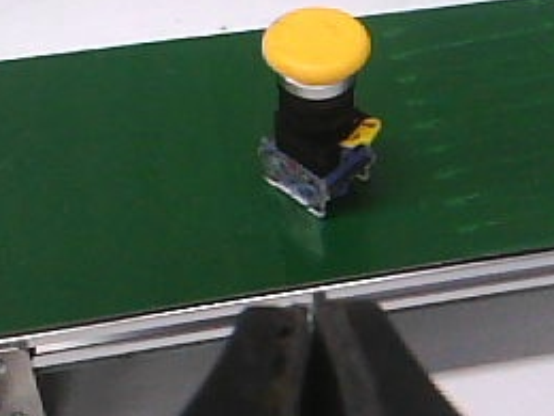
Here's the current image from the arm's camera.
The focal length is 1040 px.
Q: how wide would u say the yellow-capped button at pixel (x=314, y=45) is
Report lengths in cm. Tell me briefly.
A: It's about 3.6 cm across.
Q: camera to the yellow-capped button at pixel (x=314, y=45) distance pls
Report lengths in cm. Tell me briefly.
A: The yellow-capped button at pixel (x=314, y=45) sits about 35.0 cm away.
